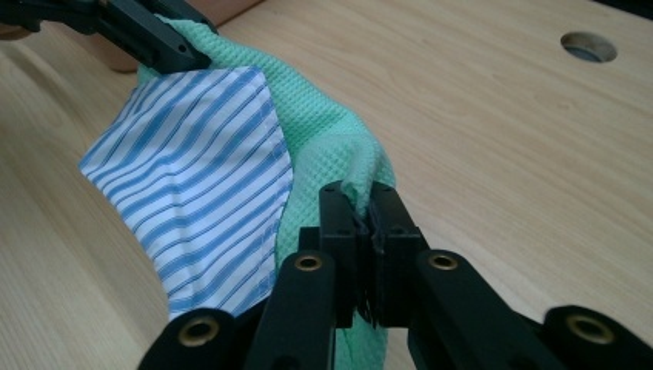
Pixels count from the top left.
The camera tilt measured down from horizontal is 57 deg.
